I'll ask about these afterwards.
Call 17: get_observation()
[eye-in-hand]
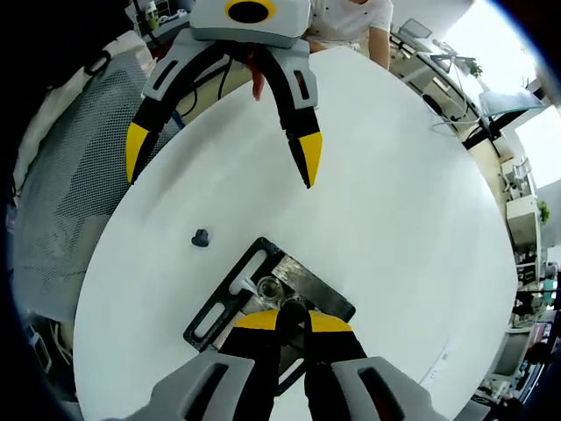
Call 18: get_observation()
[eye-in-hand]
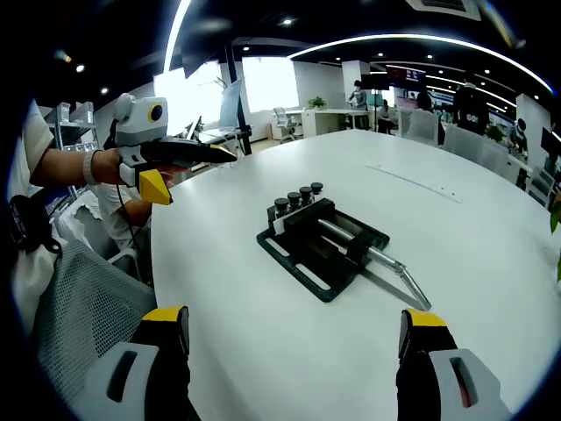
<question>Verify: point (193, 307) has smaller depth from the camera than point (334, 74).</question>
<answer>Yes</answer>
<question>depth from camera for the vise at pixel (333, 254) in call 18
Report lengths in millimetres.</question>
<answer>209 mm</answer>
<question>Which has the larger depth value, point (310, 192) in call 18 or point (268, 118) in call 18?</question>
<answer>Point (268, 118) in call 18</answer>
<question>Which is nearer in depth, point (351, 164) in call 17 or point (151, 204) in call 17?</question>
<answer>Point (151, 204) in call 17</answer>
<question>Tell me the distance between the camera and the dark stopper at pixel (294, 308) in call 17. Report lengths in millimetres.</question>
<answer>123 mm</answer>
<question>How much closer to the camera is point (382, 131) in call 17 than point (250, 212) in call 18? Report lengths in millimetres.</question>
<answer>99 mm</answer>
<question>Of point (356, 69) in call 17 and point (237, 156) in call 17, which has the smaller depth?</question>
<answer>Point (237, 156) in call 17</answer>
